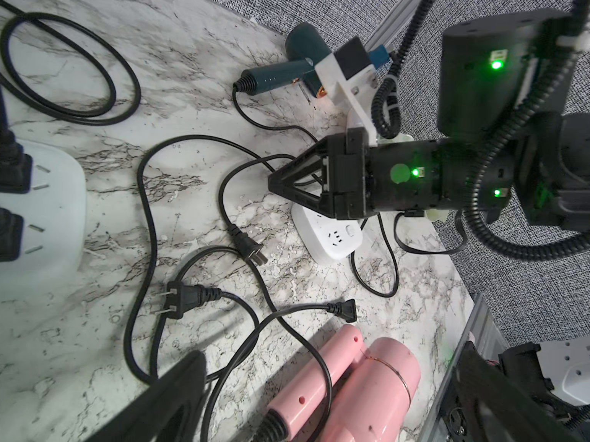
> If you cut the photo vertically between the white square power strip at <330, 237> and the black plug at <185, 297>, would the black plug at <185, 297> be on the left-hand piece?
Yes
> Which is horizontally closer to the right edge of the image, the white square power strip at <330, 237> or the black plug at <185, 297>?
The white square power strip
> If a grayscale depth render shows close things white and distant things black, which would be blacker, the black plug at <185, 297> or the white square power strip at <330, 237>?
The white square power strip
